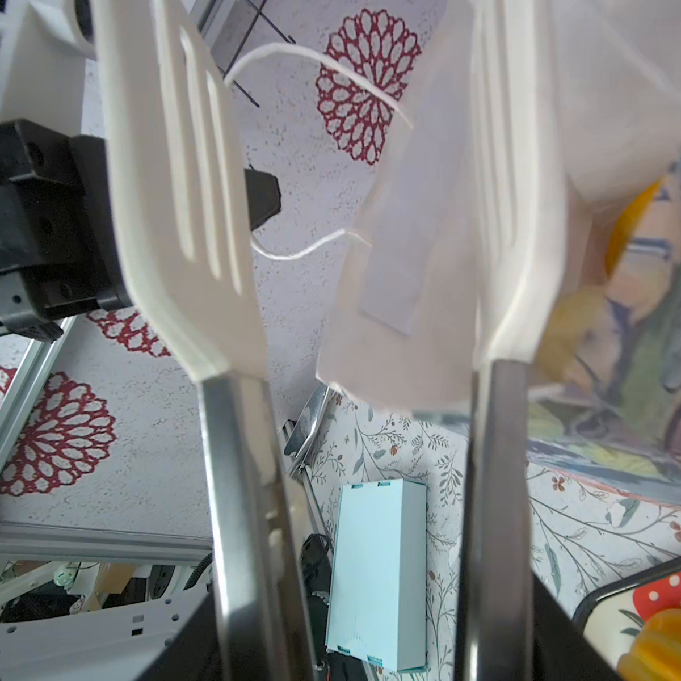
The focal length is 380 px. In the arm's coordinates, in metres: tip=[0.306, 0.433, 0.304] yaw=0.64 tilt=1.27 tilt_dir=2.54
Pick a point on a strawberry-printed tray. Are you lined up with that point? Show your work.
Strawberry-printed tray: pixel (654, 585)
Spot straight below the gripper: (678, 603)
Gap right in the image ≈ -0.009 m
Gap up in the image ≈ 0.010 m
Image right, in the arm's axes = (cos(yaw), sin(yaw)) = (cos(0.64), sin(0.64)) = (0.802, 0.597)
Image up, in the arm's axes = (-sin(yaw), cos(yaw)) = (-0.597, 0.802)
Move = gap right * image right + gap up * image up = -0.009 * (0.802, 0.597) + 0.010 * (-0.597, 0.802) = (-0.013, 0.003) m
New position = tip + move = (0.306, 0.433) + (-0.013, 0.003) = (0.293, 0.436) m
Length of the move = sqrt((-0.013)^2 + 0.003^2) = 0.013 m
Lined up (within 0.02 m)? 0.013 < 0.02, so yes
